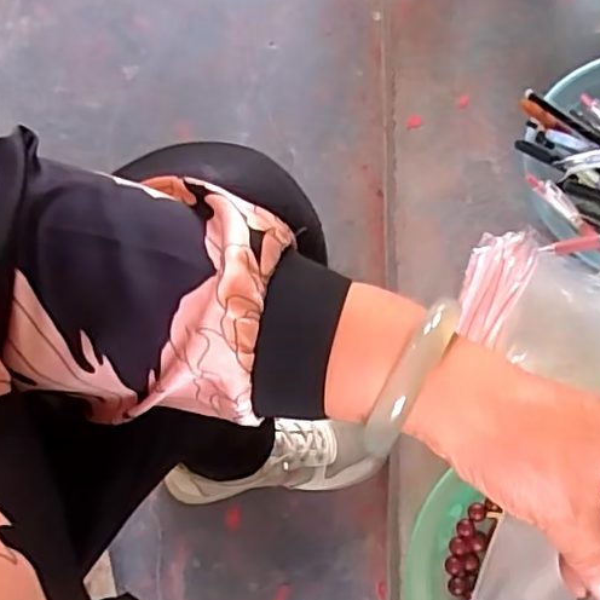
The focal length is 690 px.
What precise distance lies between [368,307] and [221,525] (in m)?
0.53

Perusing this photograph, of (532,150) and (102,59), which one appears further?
(102,59)

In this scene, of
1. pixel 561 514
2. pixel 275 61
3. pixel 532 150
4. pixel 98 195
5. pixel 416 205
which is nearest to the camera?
pixel 561 514

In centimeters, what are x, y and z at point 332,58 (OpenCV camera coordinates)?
(5.0, -33.2, 96.8)

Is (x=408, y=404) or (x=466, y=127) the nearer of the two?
(x=408, y=404)

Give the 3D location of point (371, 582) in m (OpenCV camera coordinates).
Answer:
(0.079, 0.300, 0.709)

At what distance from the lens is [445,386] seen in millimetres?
262

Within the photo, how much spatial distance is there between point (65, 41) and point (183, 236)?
852mm

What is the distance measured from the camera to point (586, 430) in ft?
0.82

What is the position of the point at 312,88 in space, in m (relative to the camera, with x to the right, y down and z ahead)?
(0.022, -0.276, 0.921)

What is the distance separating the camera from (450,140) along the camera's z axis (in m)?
0.69

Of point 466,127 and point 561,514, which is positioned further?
point 466,127

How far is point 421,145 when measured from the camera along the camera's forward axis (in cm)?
69.1

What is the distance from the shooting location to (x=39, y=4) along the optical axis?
1073 millimetres

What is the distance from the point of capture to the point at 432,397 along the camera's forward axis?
0.26 m

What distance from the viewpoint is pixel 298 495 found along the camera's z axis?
0.75 metres

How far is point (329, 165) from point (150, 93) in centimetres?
27.6

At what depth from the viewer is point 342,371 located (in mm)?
276

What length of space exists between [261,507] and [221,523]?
0.150 feet

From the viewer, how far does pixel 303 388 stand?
0.30 metres

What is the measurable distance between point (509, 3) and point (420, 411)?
0.64 meters

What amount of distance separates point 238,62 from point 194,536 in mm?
632

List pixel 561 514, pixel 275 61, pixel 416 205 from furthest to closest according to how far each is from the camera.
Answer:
pixel 275 61, pixel 416 205, pixel 561 514
